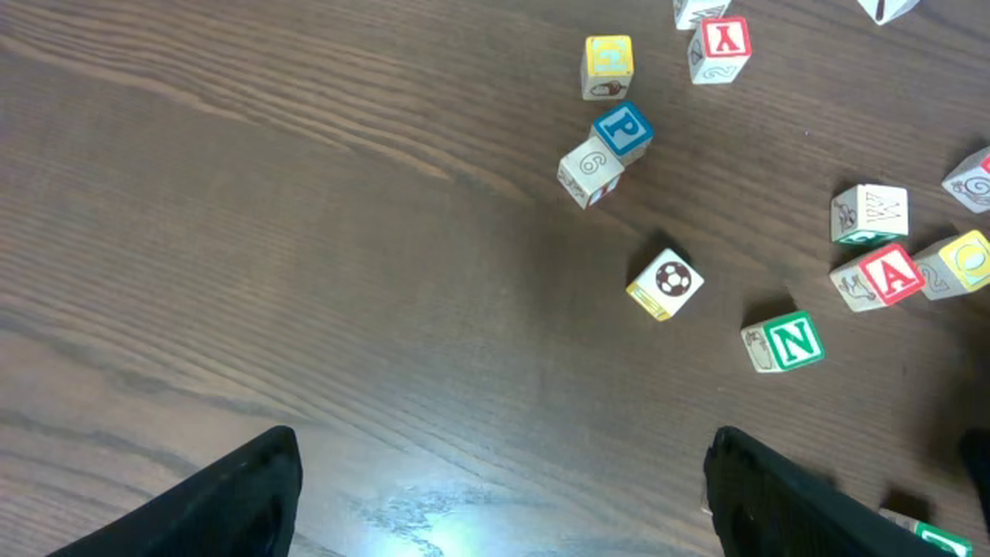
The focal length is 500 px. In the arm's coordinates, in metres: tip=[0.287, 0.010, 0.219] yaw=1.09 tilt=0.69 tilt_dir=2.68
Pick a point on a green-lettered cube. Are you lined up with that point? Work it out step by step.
Green-lettered cube: at (781, 341)
Spot straight below the gripper: (501, 414)
Offset right in the picture ≈ 0.164 m
Offset up in the picture ≈ 0.044 m
Picture right, in the arm's axes = (cos(yaw), sin(yaw)) = (cos(1.09), sin(1.09)) = (0.462, 0.887)
Picture up, in the arm's axes = (-sin(yaw), cos(yaw)) = (-0.887, 0.462)
Move = offset right × picture right + offset up × picture up = 0.164 × (0.462, 0.887) + 0.044 × (-0.887, 0.462) = (0.037, 0.166) m
Target = tip + move = (0.287, 0.010) + (0.037, 0.166) = (0.324, 0.176) m
Distance to move = √(0.037² + 0.166²) = 0.170 m
Lined up (within 0.02 m)? 0.170 ≥ 0.02, so no
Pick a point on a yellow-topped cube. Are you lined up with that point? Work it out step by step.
Yellow-topped cube: at (607, 64)
Spot straight below the gripper: (501, 414)
Offset right in the picture ≈ 0.069 m
Offset up in the picture ≈ 0.227 m
Picture right, in the arm's axes = (cos(yaw), sin(yaw)) = (cos(1.09), sin(1.09)) = (0.462, 0.887)
Picture up, in the arm's axes = (-sin(yaw), cos(yaw)) = (-0.887, 0.462)
Move = offset right × picture right + offset up × picture up = 0.069 × (0.462, 0.887) + 0.227 × (-0.887, 0.462) = (-0.169, 0.166) m
Target = tip + move = (0.287, 0.010) + (-0.169, 0.166) = (0.118, 0.176) m
Distance to move = √((-0.169)² + 0.166²) = 0.237 m
Lined up (within 0.02 m)? 0.237 ≥ 0.02, so no
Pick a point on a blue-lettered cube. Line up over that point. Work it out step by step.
Blue-lettered cube: at (624, 129)
Spot straight below the gripper: (501, 414)
Offset right in the picture ≈ 0.077 m
Offset up in the picture ≈ 0.180 m
Picture right, in the arm's axes = (cos(yaw), sin(yaw)) = (cos(1.09), sin(1.09)) = (0.462, 0.887)
Picture up, in the arm's axes = (-sin(yaw), cos(yaw)) = (-0.887, 0.462)
Move = offset right × picture right + offset up × picture up = 0.077 × (0.462, 0.887) + 0.180 × (-0.887, 0.462) = (-0.124, 0.151) m
Target = tip + move = (0.287, 0.010) + (-0.124, 0.151) = (0.163, 0.161) m
Distance to move = √((-0.124)² + 0.151²) = 0.195 m
Lined up to begin with (within 0.02 m)? 0.195 ≥ 0.02, so no
